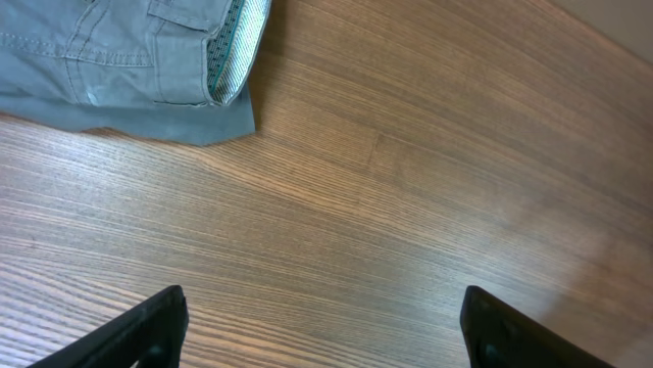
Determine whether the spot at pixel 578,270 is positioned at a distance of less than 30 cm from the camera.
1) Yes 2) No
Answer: 2
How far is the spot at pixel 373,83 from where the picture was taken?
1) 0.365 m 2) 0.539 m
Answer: 1
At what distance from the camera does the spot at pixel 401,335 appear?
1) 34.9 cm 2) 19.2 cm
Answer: 1
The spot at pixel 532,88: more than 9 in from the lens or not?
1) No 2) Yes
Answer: 2
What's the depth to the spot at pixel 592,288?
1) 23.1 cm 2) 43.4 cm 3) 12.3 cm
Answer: 2
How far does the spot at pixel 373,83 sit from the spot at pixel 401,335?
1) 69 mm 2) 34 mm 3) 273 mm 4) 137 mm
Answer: 3
